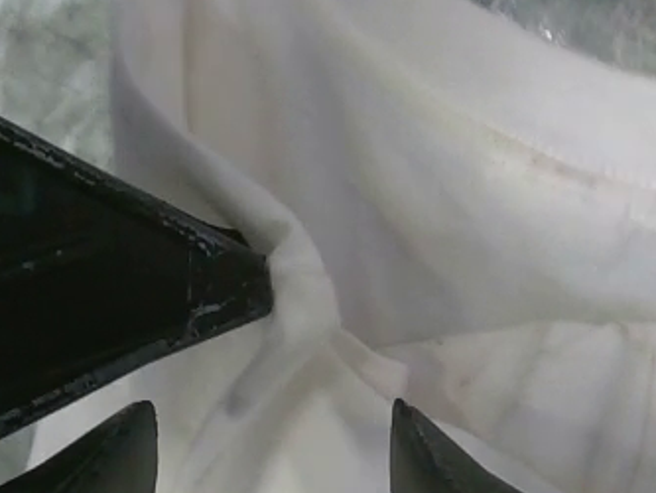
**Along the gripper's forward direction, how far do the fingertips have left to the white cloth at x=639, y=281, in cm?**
2.9 cm.

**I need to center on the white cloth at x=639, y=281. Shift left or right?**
Right.

